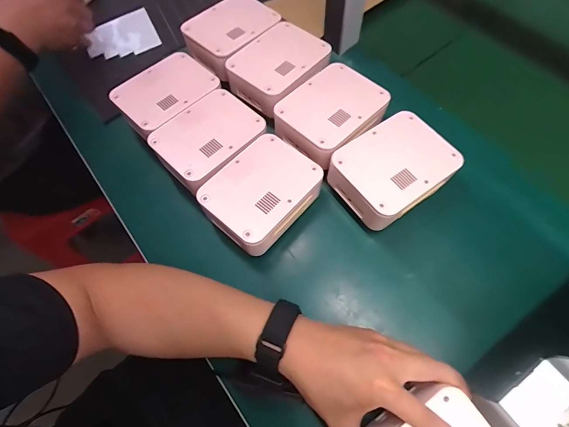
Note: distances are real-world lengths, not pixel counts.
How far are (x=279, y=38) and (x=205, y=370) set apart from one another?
0.477 meters

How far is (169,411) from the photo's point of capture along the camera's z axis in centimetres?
40.8

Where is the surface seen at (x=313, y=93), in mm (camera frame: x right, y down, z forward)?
(37, -154, 393)

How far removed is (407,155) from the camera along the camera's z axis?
346 mm

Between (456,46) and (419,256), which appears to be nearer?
(419,256)

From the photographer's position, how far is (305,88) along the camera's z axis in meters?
0.398

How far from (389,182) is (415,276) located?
11.4 cm

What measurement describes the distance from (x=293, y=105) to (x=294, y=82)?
3.8 cm

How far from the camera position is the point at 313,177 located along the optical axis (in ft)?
1.168

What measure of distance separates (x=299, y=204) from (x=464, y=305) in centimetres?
21.2

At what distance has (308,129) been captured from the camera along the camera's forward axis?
366 mm

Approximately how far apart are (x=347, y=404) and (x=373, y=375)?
3.2 cm

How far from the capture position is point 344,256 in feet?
1.254

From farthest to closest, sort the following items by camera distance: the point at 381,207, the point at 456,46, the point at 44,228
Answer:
the point at 44,228 → the point at 456,46 → the point at 381,207

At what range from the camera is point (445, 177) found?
1.107 feet

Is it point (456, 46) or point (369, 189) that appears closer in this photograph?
point (369, 189)

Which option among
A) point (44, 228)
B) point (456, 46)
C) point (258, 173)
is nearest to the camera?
point (258, 173)

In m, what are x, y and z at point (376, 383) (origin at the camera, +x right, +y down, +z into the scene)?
(0.073, 0.134, 0.242)

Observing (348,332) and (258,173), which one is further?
(258,173)

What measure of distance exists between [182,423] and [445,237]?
417 millimetres

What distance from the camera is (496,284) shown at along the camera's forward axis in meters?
0.343

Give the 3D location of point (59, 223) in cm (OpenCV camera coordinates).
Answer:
(-52.9, 2.3, 72.2)

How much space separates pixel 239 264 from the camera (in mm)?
414
